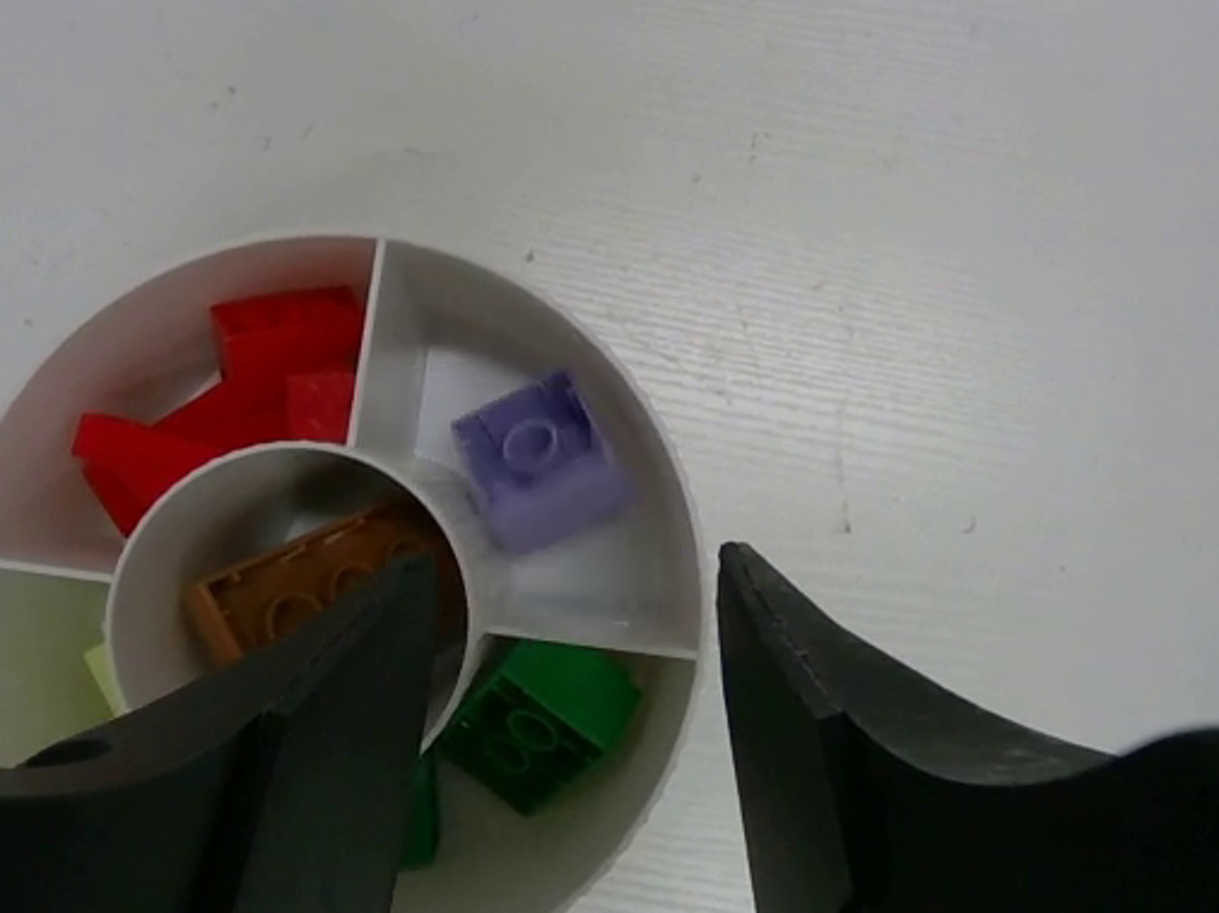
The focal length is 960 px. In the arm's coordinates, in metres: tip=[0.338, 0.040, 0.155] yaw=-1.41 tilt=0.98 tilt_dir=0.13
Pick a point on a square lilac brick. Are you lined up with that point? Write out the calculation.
Square lilac brick: at (548, 480)
Where the gripper would land if it went straight down: (575, 558)
Offset right in the picture ≈ -0.006 m
Offset up in the picture ≈ 0.020 m
Picture right, in the arm's axes = (cos(yaw), sin(yaw)) = (cos(-1.41), sin(-1.41)) = (0.160, -0.987)
Picture up, in the arm's axes = (-sin(yaw), cos(yaw)) = (0.987, 0.160)
Move = offset right × picture right + offset up × picture up = -0.006 × (0.160, -0.987) + 0.020 × (0.987, 0.160) = (0.019, 0.009) m
Goal = tip + move = (0.338, 0.040) + (0.019, 0.009) = (0.357, 0.049) m
Length of the move = √(0.019² + 0.009²) = 0.021 m
Lined up (within 0.02 m)? 0.021 ≥ 0.02, so no
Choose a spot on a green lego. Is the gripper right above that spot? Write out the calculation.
Green lego: at (552, 709)
Where the gripper would land if it went straight down: (575, 558)
Offset right in the picture ≈ -0.005 m
Offset up in the picture ≈ -0.033 m
Picture right, in the arm's axes = (cos(yaw), sin(yaw)) = (cos(-1.41), sin(-1.41)) = (0.160, -0.987)
Picture up, in the arm's axes = (-sin(yaw), cos(yaw)) = (0.987, 0.160)
Move = offset right × picture right + offset up × picture up = -0.005 × (0.160, -0.987) + (-0.033) × (0.987, 0.160) = (-0.033, 0.000) m
Goal = tip + move = (0.338, 0.040) + (-0.033, 0.000) = (0.305, 0.040) m
Length of the move = √((-0.033)² + 0.000²) = 0.033 m
Lined up (within 0.02 m)? 0.033 ≥ 0.02, so no
